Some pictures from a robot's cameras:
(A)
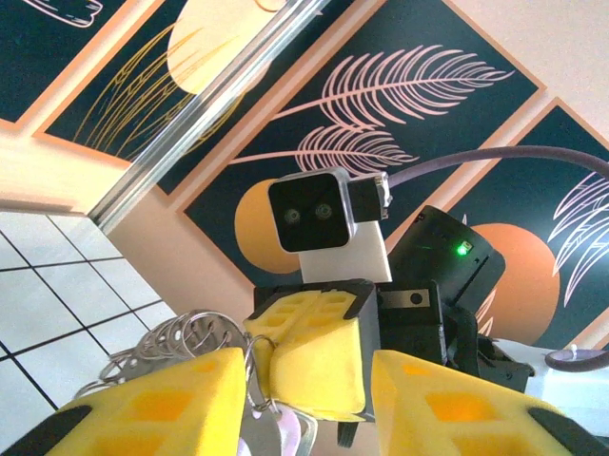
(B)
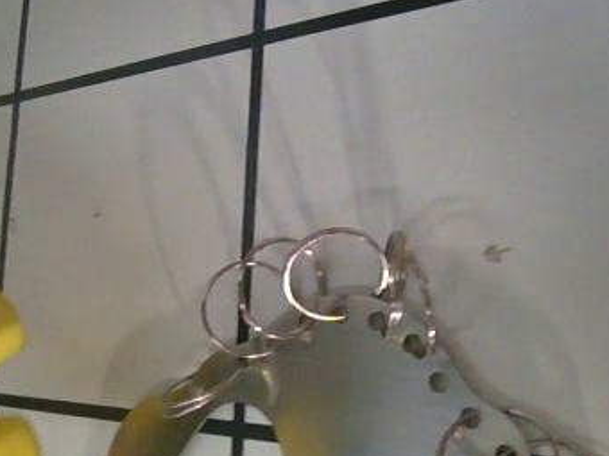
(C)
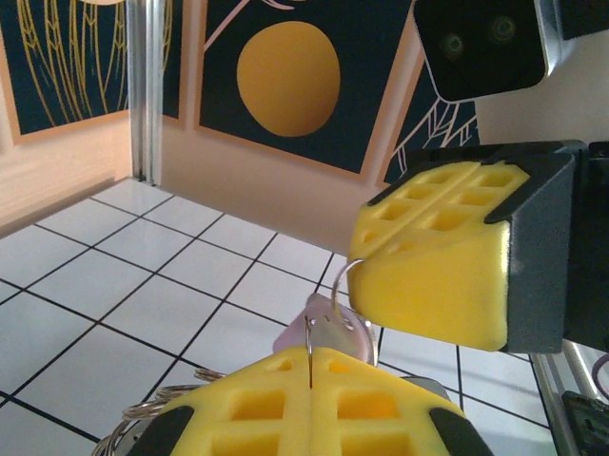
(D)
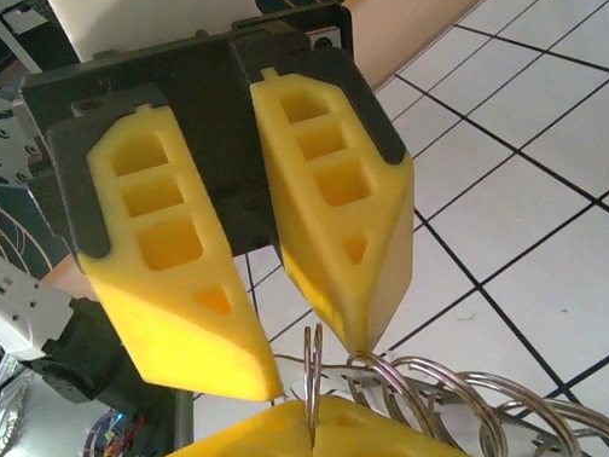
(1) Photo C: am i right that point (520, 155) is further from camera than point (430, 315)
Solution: yes
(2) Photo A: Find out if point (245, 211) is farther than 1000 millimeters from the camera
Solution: no
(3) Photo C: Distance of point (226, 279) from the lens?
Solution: Point (226, 279) appears at a camera distance of 511 millimeters.
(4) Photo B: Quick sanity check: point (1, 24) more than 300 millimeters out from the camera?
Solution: no
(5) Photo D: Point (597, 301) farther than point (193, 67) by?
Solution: Point (597, 301) is farther from the camera than point (193, 67) by 166 millimeters.
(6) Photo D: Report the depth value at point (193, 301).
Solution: The camera is separated from point (193, 301) by 80 millimeters.
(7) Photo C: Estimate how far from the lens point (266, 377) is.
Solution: Seen from the camera, point (266, 377) lies at a depth of 75 millimeters.
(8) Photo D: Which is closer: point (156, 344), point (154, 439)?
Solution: Between point (154, 439) and point (156, 344), the nearer to the camera turns out to be point (156, 344).
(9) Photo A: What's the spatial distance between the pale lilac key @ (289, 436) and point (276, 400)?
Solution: distance from the pale lilac key @ (289, 436) to point (276, 400) is roughly 13 millimeters
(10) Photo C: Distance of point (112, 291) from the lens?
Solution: The depth of point (112, 291) is 449 millimeters.
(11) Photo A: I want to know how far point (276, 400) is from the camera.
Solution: Along the camera's viewing axis, point (276, 400) is 125 millimeters out.
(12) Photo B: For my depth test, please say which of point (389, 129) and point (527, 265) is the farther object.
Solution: Of the pair point (389, 129) and point (527, 265), the one farther out is point (389, 129).
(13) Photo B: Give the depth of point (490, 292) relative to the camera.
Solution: Relative to the camera, point (490, 292) sits at a depth of 144 millimeters.
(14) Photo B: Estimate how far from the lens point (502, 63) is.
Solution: From where the picture was taken, point (502, 63) is about 151 millimeters away.
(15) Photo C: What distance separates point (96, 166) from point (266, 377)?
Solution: Straight-line distance, point (96, 166) to point (266, 377): 682 millimeters.
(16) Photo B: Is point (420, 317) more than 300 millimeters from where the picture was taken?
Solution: no
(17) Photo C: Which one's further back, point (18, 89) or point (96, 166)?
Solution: Between point (18, 89) and point (96, 166), the object deeper in the scene is point (96, 166).
